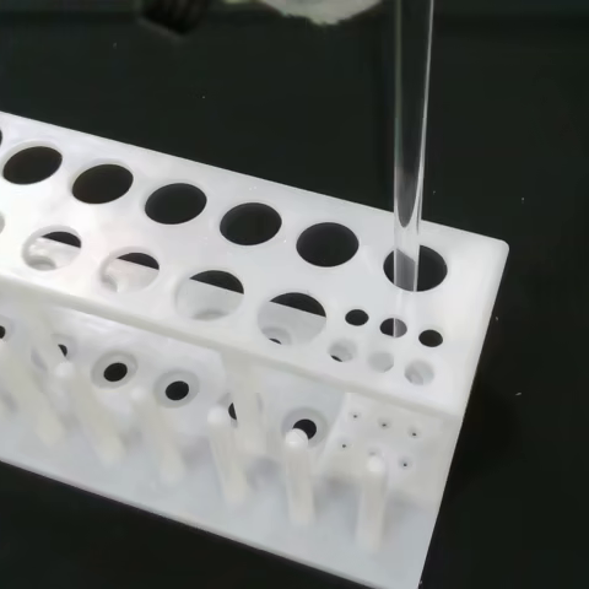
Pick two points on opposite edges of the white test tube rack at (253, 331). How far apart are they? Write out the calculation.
Physical span ≈ 13.2 cm
Opposite edges: (154, 510), (241, 174)
Span in the image = √((241 − 154)² + (510 − 174)²) = 347 px
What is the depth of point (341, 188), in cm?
39.2
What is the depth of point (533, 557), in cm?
28.4
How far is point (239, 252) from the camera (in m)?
0.252
